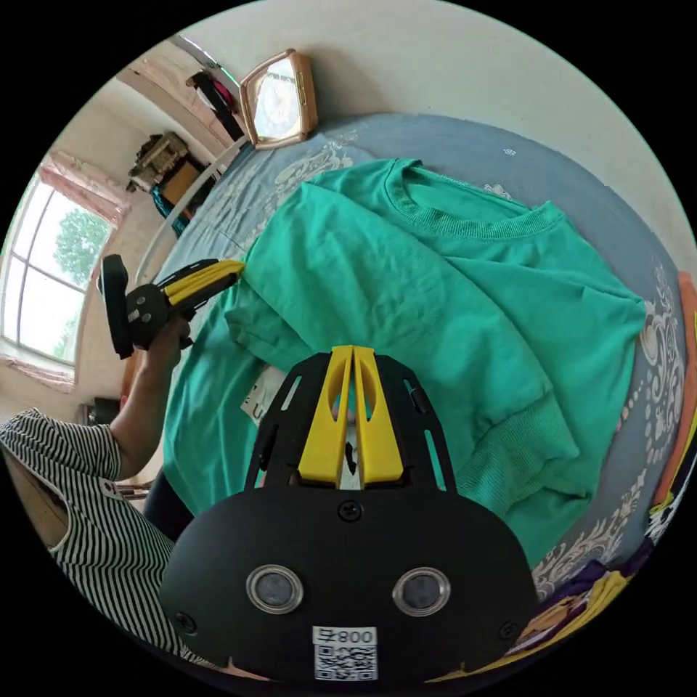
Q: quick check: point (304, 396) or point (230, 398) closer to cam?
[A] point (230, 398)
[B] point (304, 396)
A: B
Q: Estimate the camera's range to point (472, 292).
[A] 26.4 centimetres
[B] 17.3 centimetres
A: B
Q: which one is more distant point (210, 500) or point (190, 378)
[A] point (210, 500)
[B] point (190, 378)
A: B
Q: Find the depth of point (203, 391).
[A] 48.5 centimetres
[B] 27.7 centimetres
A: B
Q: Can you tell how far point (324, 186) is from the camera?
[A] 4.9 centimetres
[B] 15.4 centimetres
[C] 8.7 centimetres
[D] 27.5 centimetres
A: D
